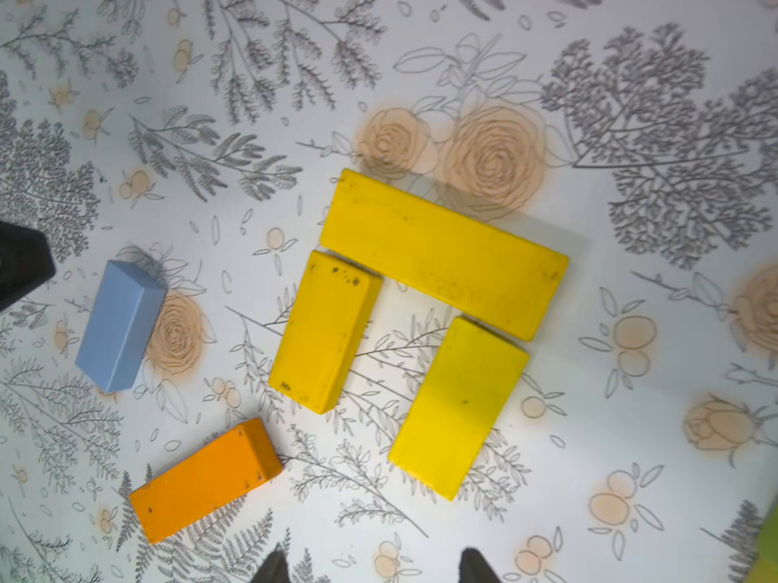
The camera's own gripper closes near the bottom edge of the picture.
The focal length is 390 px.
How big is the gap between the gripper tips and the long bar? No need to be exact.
About 10 cm.
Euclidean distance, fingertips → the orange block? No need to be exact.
About 12 cm.
